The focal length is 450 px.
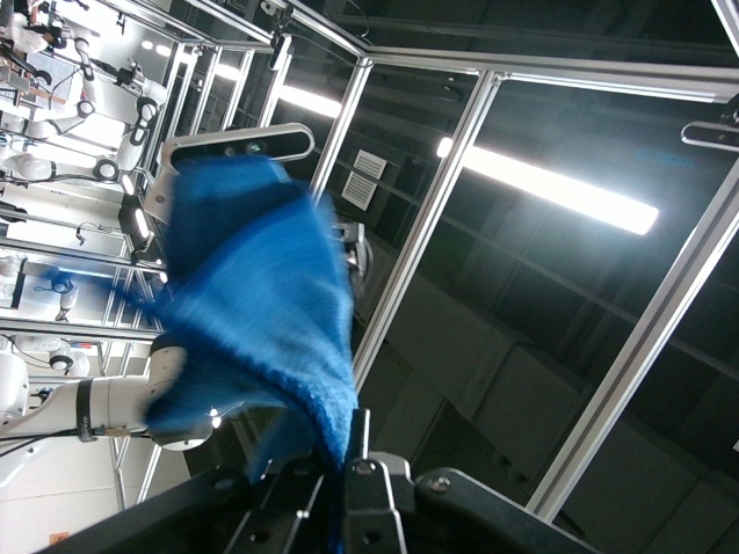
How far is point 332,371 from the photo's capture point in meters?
0.18

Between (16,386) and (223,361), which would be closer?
(223,361)

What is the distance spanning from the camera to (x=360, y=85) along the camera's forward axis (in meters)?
1.24

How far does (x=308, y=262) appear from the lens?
0.663ft

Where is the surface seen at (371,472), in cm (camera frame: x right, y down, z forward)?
(0.1, 5.1, 11.6)

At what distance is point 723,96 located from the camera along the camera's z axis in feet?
2.26

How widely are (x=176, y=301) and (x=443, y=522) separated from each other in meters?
0.13

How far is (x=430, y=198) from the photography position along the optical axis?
100.8 cm

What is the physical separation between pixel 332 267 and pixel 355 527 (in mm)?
128

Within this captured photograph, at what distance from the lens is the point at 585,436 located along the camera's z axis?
0.77m

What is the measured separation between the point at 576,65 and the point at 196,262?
88.3 centimetres

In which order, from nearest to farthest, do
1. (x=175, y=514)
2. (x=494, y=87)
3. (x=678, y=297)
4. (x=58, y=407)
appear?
(x=175, y=514) < (x=58, y=407) < (x=678, y=297) < (x=494, y=87)

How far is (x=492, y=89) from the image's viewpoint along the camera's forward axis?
93.8cm

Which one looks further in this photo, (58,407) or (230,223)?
(58,407)

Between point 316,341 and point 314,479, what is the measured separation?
0.08 meters

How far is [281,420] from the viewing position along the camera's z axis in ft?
0.57

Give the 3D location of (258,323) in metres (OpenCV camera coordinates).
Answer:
(-0.046, 0.019, 0.184)
